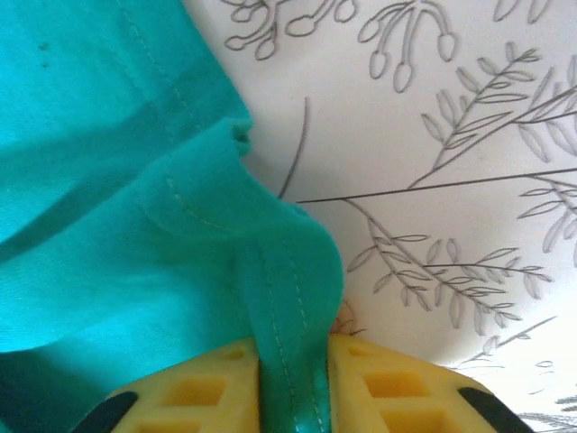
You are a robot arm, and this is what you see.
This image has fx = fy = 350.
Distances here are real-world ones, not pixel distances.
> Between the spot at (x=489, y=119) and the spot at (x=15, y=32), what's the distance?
3.7 inches
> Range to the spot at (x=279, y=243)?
3.1 inches
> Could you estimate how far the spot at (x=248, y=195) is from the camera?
2.9 inches
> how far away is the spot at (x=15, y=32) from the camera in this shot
2.7 inches
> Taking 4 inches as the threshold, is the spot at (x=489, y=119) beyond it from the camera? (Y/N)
N
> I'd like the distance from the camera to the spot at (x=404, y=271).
3.2 inches
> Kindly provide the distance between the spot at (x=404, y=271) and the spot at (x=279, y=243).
1.2 inches
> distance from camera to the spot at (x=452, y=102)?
2.7 inches
